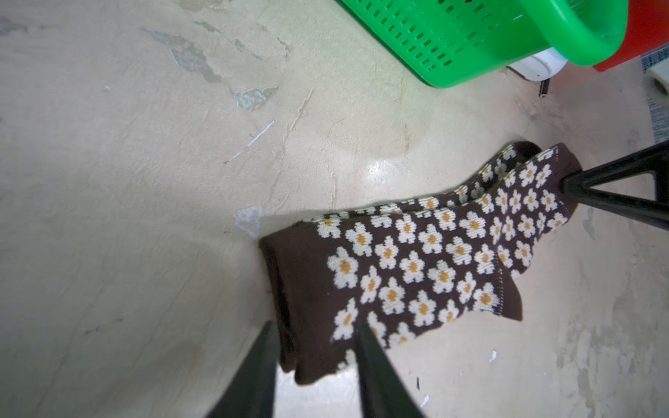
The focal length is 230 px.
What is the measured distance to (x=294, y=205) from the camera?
146mm

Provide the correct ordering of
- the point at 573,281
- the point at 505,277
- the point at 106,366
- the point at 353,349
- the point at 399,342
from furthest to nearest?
the point at 573,281 → the point at 505,277 → the point at 399,342 → the point at 353,349 → the point at 106,366

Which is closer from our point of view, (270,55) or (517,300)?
(270,55)

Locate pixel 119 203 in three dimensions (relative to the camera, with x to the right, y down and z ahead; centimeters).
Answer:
(-9.7, 0.0, 11.1)

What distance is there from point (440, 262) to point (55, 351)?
21.2 cm

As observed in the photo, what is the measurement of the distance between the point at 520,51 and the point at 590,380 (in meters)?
0.329

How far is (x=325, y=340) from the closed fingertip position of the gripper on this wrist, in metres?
0.036

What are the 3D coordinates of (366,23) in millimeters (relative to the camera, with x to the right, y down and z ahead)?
(33, -131, 182)

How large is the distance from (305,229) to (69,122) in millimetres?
121

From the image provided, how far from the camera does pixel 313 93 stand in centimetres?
16.3

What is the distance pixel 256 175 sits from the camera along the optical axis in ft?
0.455

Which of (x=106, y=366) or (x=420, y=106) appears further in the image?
(x=420, y=106)

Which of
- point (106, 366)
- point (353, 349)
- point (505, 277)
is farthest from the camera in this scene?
point (505, 277)

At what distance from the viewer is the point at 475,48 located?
0.513 ft

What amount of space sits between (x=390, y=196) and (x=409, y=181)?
0.023m

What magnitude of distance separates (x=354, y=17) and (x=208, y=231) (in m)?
0.188

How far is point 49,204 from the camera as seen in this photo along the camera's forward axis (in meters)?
0.101

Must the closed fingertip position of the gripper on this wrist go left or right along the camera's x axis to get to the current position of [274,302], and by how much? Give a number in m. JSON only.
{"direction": "left", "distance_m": 0.028}

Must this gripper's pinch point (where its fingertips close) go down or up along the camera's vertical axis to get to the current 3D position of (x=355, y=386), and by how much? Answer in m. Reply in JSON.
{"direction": "down", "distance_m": 0.056}

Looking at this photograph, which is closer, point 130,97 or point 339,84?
point 130,97

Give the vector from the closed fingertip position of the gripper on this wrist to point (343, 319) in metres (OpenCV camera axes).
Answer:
(0.011, 0.012, 0.038)

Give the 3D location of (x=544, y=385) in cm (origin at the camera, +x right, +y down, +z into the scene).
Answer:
(20.6, 16.0, 21.8)

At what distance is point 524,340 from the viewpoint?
0.216m

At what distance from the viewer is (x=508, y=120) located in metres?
0.257

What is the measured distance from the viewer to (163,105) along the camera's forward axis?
0.125 m

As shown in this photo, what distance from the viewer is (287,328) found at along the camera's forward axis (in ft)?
0.404
